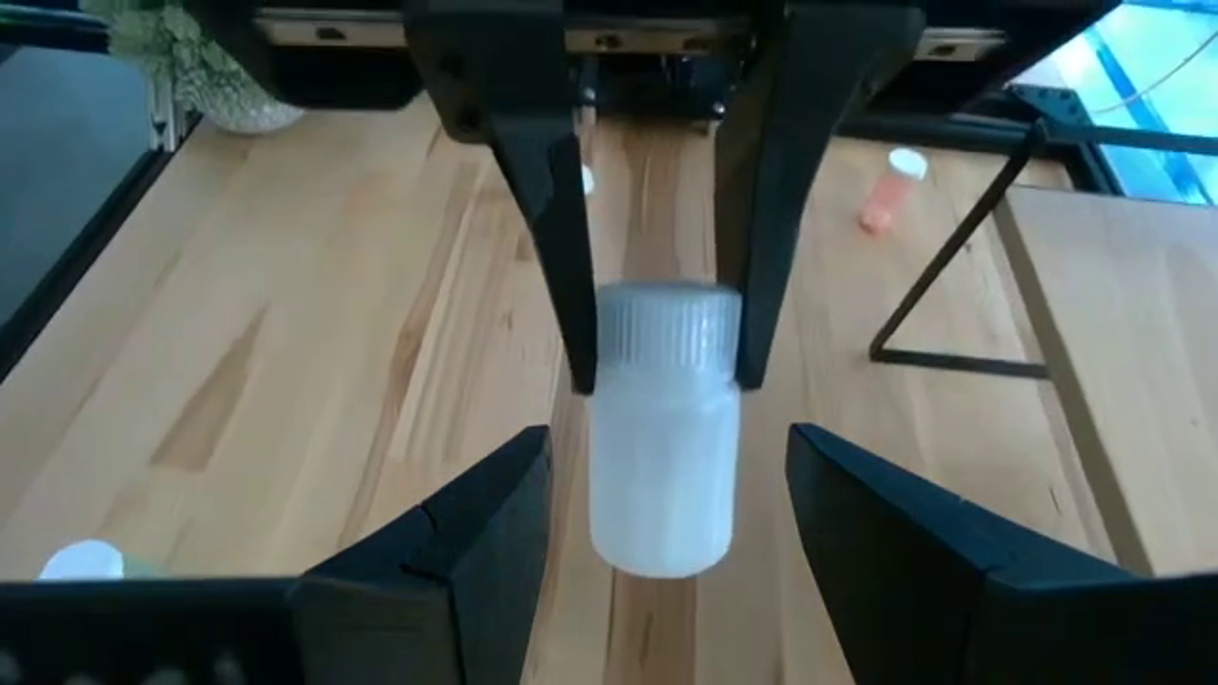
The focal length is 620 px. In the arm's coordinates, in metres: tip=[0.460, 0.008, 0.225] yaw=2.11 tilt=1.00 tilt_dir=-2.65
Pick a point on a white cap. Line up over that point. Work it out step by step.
White cap: pixel (86, 560)
Where the gripper would land: (666, 497)
Offset right in the picture ≈ -0.215 m
Offset up in the picture ≈ 0.025 m (as if seen from straight overhead; perspective puts the point's pixel below the landing spot)
Picture right, in the arm's axes = (cos(yaw), sin(yaw)) = (cos(2.11), sin(2.11)) = (-0.513, 0.858)
Picture up, in the arm's axes = (-sin(yaw), cos(yaw)) = (-0.858, -0.513)
Move = offset right * picture right + offset up * picture up = -0.215 * (-0.513, 0.858) + 0.025 * (-0.858, -0.513) = (0.089, -0.197) m
Goal = tip + move = (0.460, 0.008) + (0.089, -0.197) = (0.549, -0.189) m
Length of the move = sqrt(0.089^2 + (-0.197)^2) = 0.216 m
Already lined up (within 0.02 m)? 0.216 >= 0.02, so no
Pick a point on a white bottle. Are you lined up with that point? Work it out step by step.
White bottle: pixel (667, 398)
Where the gripper would land: (666, 497)
Offset right in the picture ≈ -0.001 m
Offset up in the picture ≈ 0.014 m
Picture right, in the arm's axes = (cos(yaw), sin(yaw)) = (cos(2.11), sin(2.11)) = (-0.513, 0.858)
Picture up, in the arm's axes = (-sin(yaw), cos(yaw)) = (-0.858, -0.513)
Move = offset right * picture right + offset up * picture up = -0.001 * (-0.513, 0.858) + 0.014 * (-0.858, -0.513) = (-0.011, -0.008) m
Goal = tip + move = (0.460, 0.008) + (-0.011, -0.008) = (0.449, 0.000) m
Length of the move = sqrt((-0.011)^2 + (-0.008)^2) = 0.014 m
Lined up (within 0.02 m)? 0.014 < 0.02, so yes
